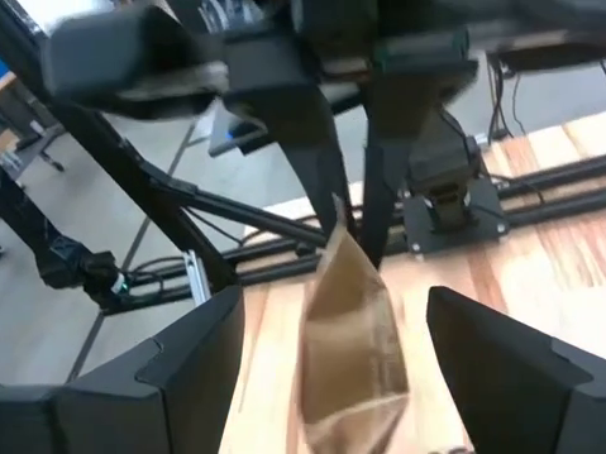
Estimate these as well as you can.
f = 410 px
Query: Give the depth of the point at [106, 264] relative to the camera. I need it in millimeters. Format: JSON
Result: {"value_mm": 721}
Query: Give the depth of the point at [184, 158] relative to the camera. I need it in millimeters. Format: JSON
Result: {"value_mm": 3105}
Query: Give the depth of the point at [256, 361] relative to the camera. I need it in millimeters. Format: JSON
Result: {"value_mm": 562}
